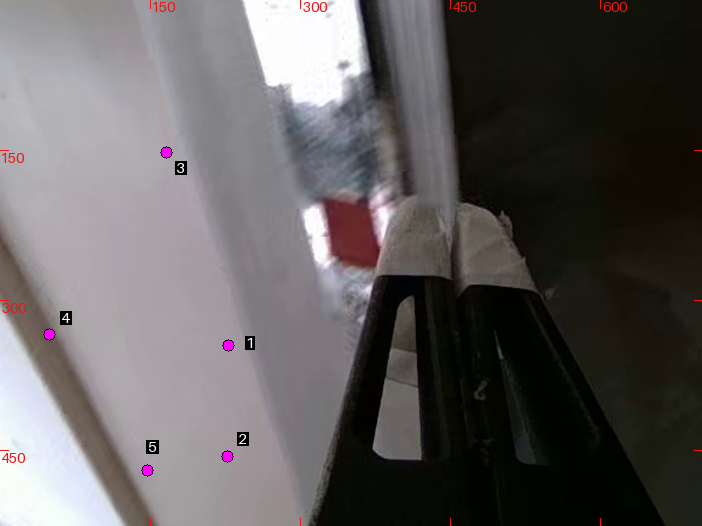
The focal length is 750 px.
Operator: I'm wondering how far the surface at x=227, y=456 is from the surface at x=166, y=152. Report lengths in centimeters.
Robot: 39.6 cm
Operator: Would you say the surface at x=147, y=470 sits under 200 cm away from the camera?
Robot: yep
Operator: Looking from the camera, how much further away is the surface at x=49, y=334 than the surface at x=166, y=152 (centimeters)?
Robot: 36.5 cm
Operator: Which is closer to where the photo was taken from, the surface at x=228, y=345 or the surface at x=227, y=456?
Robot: the surface at x=228, y=345
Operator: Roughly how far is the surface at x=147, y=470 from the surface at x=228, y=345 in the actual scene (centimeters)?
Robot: 43.4 cm
